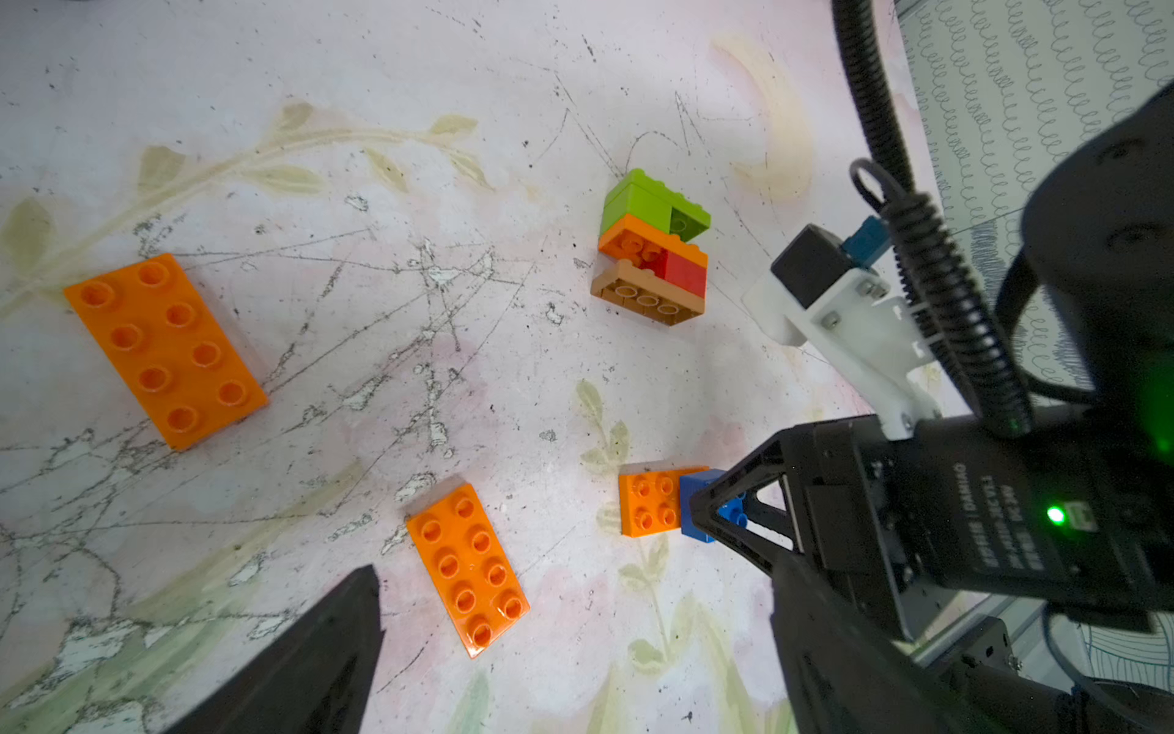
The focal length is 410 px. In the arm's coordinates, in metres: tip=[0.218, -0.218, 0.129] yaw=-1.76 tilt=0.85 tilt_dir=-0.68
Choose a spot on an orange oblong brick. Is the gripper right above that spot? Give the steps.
Orange oblong brick: pixel (140, 307)
Where the gripper would land: (466, 532)
Error right in the image ≈ -0.123 m
Error up in the image ≈ 0.080 m
Image right, in the arm's axes = (cos(yaw), sin(yaw)) = (cos(-1.76), sin(-1.76)) = (-0.188, -0.982)
Image up, in the arm's axes = (-sin(yaw), cos(yaw)) = (0.982, -0.188)
Move = error right * image right + error up * image up = -0.123 * (-0.188, -0.982) + 0.080 * (0.982, -0.188) = (0.102, 0.106) m
Goal = tip + move = (0.218, -0.218) + (0.102, 0.106) = (0.320, -0.112) m
Length of the move = sqrt(0.102^2 + 0.106^2) = 0.147 m
Lined up (within 0.02 m)? 0.147 >= 0.02, so no
